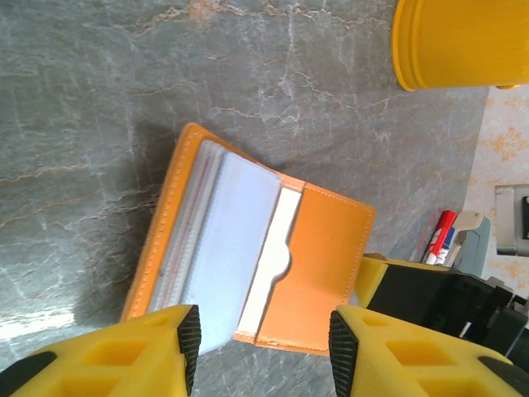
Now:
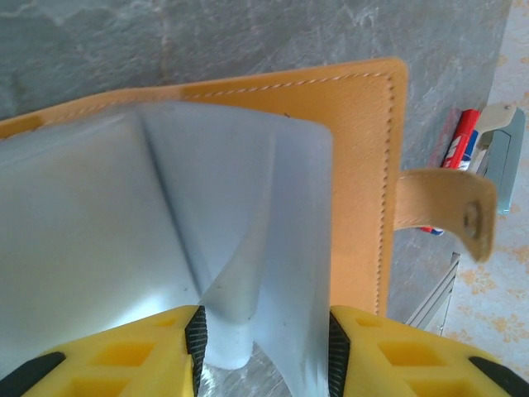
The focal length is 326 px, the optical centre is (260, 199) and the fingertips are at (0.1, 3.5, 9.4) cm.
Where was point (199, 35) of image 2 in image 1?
[308, 133]
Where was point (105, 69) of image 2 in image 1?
[272, 142]
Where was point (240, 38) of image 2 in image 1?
[323, 138]
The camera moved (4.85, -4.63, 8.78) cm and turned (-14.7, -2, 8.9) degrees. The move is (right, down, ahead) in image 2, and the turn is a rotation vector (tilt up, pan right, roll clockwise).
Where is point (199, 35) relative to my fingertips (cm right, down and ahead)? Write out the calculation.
Same point in image 1: (308, 133)
Lens distortion: small
With the camera's turn undone = (308, 133) rotated by (14.7, 2, -8.9) degrees = (306, 30)
Disparity in x = 306 − 199 = 107 px
Pixels from centre = 306 − 260 = 46 px
Depth = (focal length × move right − pixels from centre × move ahead) / disparity = (326 × 4.85 − 46 × 8.78) / 107 = (1581.1 − 403.88) / 107 = 1177.22 / 107 = 11.0 cm
Right of the camera = (x − centre x) × depth / focal length = (199 − 260) × 11.0 / 326 = -2.1 cm
Down from the camera = (y − centre y) × depth / focal length = (35 − 199) × 11.0 / 326 = -5.5 cm
From the fingertips = (right, down, depth) − fingertips = (-2.1, -5.5, 11.0) − (0.1, 3.5, 9.4) = (-2.2, -9.0, 1.6) cm
If I closed now, would that point be between the fingertips? no
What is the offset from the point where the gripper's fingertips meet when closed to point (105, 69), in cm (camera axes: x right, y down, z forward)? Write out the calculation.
Same point in image 1: (272, 142)
Lens distortion: small
With the camera's turn undone = (272, 142) rotated by (14.7, 2, -8.9) degrees = (268, 48)
Disparity in x = 268 − 105 = 163 px
Pixels from centre = 268 − 260 = 8 px
Depth = (focal length × move right − pixels from centre × move ahead) / disparity = (326 × 4.85 − 8 × 8.78) / 163 = (1581.1 − 70.24) / 163 = 1510.86 / 163 = 9.3 cm
Right of the camera = (x − centre x) × depth / focal length = (105 − 260) × 9.3 / 326 = -4.4 cm
Down from the camera = (y − centre y) × depth / focal length = (69 − 199) × 9.3 / 326 = -3.7 cm
From the fingertips = (right, down, depth) − fingertips = (-4.4, -3.7, 9.3) − (0.1, 3.5, 9.4) = (-4.5, -7.2, -0.1) cm
If I closed now, would that point be between the fingertips? no
